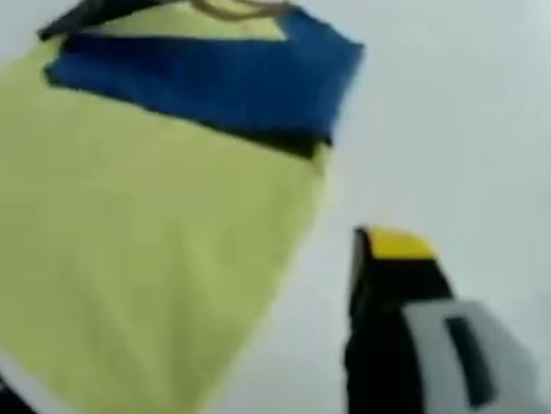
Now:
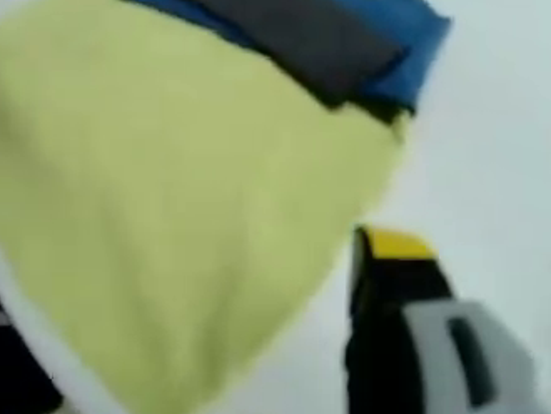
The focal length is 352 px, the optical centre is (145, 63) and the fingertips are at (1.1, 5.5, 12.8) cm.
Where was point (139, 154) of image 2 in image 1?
[84, 222]
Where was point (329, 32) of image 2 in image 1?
[244, 82]
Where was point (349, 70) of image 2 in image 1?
[266, 115]
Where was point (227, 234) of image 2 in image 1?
[173, 276]
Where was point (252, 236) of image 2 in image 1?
[195, 278]
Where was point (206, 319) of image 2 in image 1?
[167, 349]
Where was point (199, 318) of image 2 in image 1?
[161, 348]
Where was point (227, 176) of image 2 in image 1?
[165, 229]
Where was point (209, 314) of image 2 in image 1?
[170, 345]
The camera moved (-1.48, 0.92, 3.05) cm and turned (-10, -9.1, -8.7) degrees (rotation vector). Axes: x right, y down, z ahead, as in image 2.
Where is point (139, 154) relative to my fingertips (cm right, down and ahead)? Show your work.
Same point in image 1: (84, 222)
Lens distortion: too large to triangulate
Depth by eye ~ 21.7 cm
Right of the camera ~ -0.4 cm
Down from the camera ~ 5.8 cm
From the fingertips = (right, down, depth) - fingertips = (-0.4, 5.8, 21.7) - (1.1, 5.5, 12.8) = (-1.5, 0.3, 8.9) cm
Between the fingers? no
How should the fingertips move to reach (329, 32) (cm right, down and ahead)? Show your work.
Same point in image 1: (244, 82)
Lens distortion: too large to triangulate
Depth by eye ~ 25.6 cm
Right of the camera ~ 14.9 cm
Down from the camera ~ -2.5 cm
From the fingertips = (right, down, depth) - fingertips = (14.9, -2.5, 25.6) - (1.1, 5.5, 12.8) = (13.8, -8.0, 12.8) cm
Between the fingers? no
